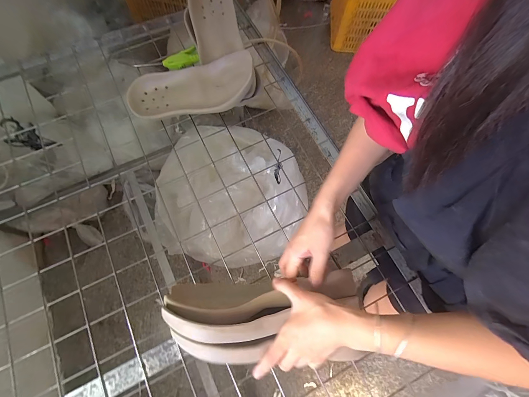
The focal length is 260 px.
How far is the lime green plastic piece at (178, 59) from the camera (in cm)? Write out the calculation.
Edge pixels: (163, 66), (197, 53)
True size ≈ 9.3 cm
Size in the image = sqrt((197 - 163)^2 + (66 - 53)^2) = 36 px
Depth = focal length * true size / size in the image = 260 * 9.3 / 36 = 67.2 cm
